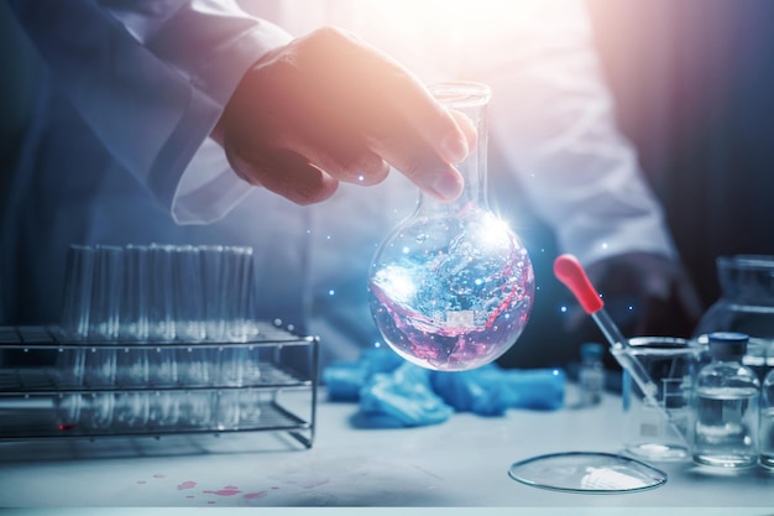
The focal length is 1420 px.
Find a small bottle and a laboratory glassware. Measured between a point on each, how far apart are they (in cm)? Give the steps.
Small bottle: at (726, 406), depth ≈ 75.4 cm
Laboratory glassware: at (453, 266), depth ≈ 65.1 cm
Offset across the image ≈ 16.7 cm
Depth offset = 75.4 − 65.1 = 10.3 cm
Total distance = √(offset across the image² + depth offset²) = √(16.7² + 10.3²) = 19.6 cm
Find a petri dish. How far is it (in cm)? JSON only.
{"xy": [587, 473], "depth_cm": 73.3}
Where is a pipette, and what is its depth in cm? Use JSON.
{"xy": [603, 321], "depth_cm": 78.6}
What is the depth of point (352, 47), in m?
0.685
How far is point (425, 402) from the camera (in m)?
0.849
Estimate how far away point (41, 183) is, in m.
1.027
